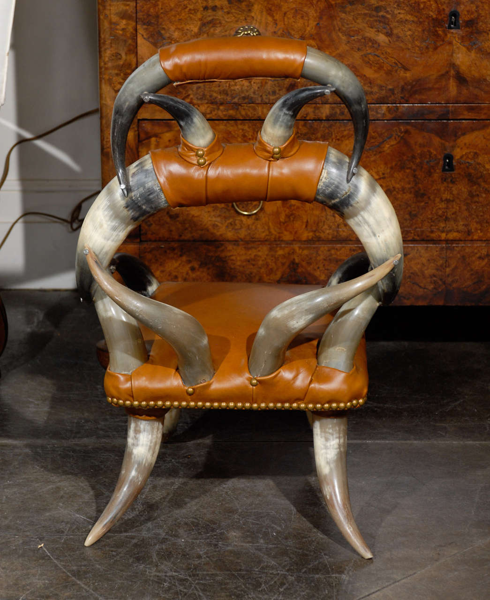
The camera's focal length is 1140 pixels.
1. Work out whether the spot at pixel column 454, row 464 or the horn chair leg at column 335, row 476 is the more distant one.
spot at pixel column 454, row 464
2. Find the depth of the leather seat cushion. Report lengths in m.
1.77
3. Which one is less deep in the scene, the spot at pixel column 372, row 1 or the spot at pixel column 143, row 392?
spot at pixel column 143, row 392
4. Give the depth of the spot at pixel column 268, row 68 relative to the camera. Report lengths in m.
1.66
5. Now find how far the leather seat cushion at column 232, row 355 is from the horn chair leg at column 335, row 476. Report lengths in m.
0.26
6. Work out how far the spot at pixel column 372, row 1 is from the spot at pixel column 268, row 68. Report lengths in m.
0.82
